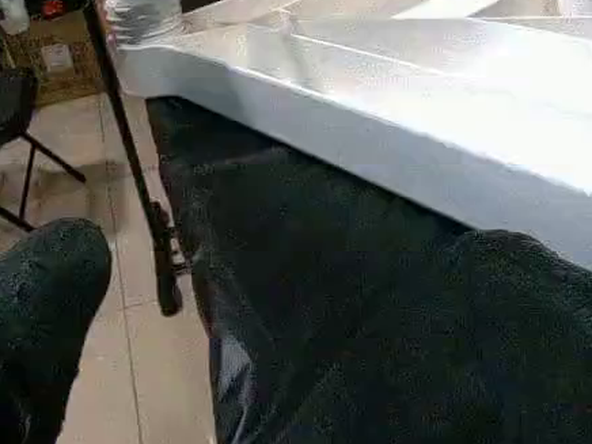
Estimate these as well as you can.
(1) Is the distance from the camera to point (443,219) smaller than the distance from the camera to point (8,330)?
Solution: no
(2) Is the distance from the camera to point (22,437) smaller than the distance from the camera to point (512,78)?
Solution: yes
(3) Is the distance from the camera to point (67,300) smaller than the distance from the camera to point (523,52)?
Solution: yes
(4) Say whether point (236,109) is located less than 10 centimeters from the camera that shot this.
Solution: no
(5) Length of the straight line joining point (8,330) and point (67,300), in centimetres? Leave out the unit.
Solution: 1.1
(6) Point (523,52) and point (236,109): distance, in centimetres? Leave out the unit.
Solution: 14.7
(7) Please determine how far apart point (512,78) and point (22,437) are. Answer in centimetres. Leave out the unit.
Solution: 26.8
